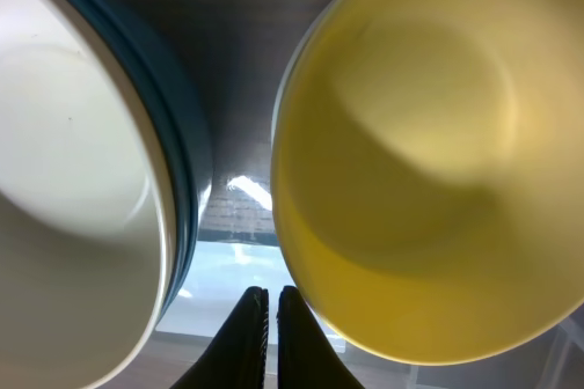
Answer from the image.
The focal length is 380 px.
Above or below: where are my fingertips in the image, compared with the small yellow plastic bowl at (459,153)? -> below
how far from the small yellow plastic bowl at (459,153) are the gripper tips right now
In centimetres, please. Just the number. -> 10.7
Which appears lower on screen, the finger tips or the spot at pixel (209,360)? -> the spot at pixel (209,360)
